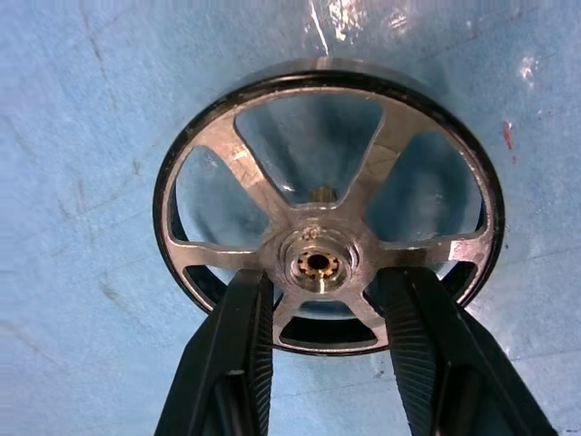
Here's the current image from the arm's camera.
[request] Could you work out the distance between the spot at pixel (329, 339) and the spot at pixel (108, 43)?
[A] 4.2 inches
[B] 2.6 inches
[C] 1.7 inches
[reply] A
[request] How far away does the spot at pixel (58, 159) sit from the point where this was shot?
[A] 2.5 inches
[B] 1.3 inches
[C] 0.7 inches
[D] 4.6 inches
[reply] D
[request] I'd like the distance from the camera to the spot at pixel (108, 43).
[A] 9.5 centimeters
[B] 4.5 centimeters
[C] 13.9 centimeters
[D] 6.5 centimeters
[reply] A
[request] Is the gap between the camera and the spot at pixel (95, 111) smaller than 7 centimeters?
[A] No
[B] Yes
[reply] A
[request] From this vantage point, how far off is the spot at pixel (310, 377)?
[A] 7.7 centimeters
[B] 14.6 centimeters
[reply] B
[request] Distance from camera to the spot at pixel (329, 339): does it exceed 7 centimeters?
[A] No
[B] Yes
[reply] B
